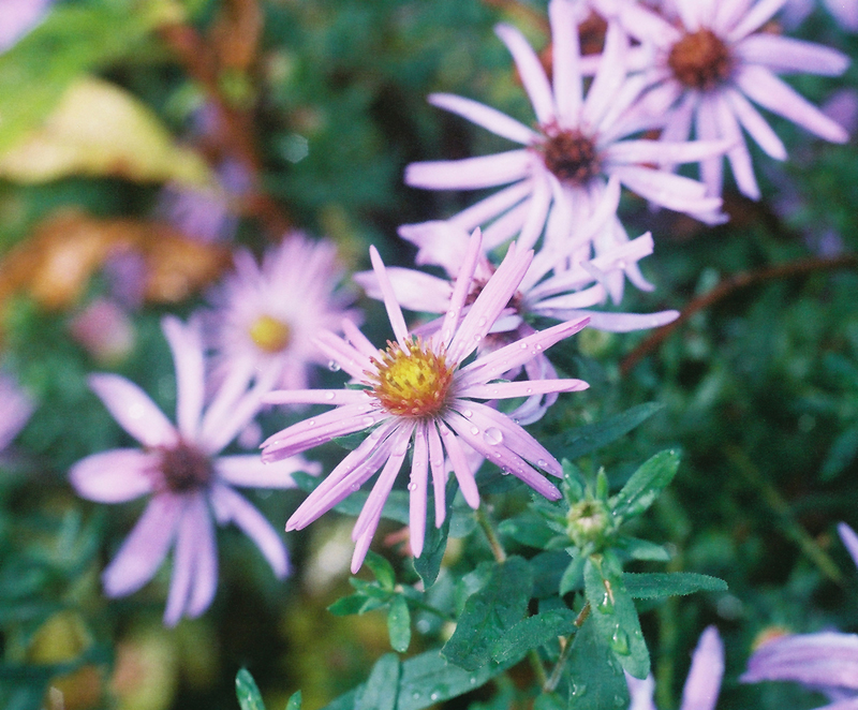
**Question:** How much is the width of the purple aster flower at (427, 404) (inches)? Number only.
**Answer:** 1.5

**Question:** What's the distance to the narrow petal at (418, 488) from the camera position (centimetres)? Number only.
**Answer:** 12.0

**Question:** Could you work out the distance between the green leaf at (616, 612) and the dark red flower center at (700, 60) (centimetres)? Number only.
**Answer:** 8.0

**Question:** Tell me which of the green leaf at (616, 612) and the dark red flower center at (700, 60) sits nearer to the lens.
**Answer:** green leaf

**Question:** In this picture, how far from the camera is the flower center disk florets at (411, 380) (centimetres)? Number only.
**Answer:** 12.5

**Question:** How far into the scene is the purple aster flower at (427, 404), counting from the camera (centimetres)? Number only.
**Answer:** 12.5

